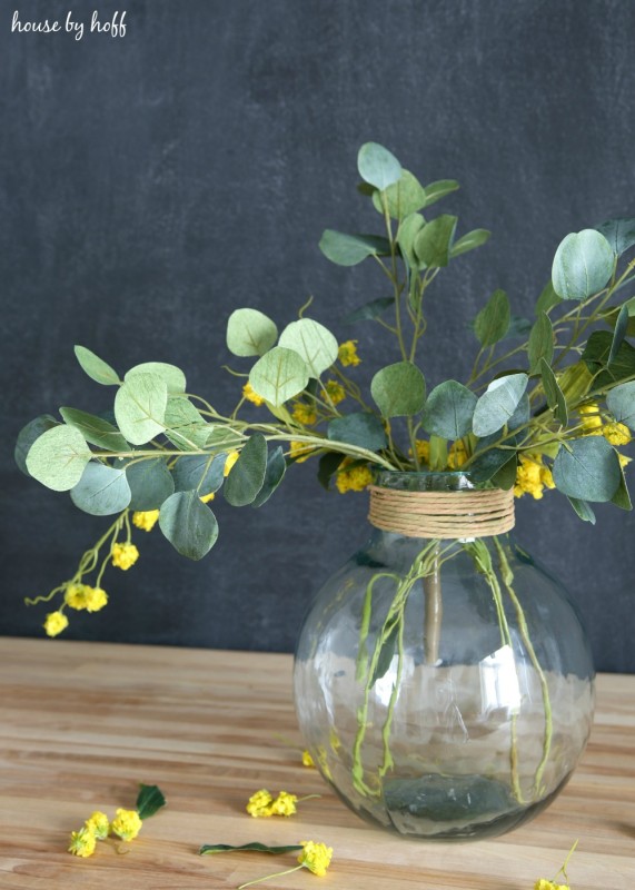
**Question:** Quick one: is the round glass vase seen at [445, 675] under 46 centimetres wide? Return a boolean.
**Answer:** True

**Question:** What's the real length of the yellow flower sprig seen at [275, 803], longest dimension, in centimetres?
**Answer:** 6.3 centimetres.

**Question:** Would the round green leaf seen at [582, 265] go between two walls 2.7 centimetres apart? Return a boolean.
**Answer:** False

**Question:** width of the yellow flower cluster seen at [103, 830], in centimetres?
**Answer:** 2.3 centimetres.

